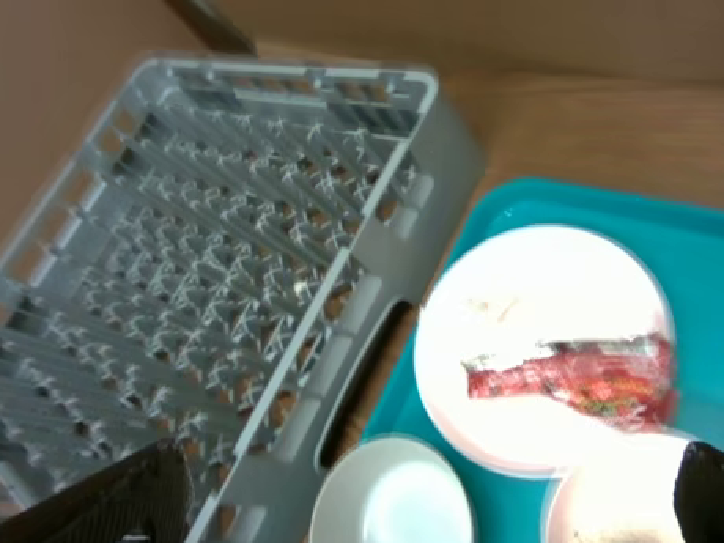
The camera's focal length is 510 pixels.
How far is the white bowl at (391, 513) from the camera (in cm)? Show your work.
True span ≈ 10.7 cm
Opposite edges: (317, 501), (468, 501)
Apparent span = 468 - 317 = 151 px
Depth = focal length * true span / apparent span = 510 * 10.7 / 151 = 36.1 cm
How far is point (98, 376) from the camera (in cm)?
55.7
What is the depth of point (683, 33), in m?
0.391
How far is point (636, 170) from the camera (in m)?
0.418
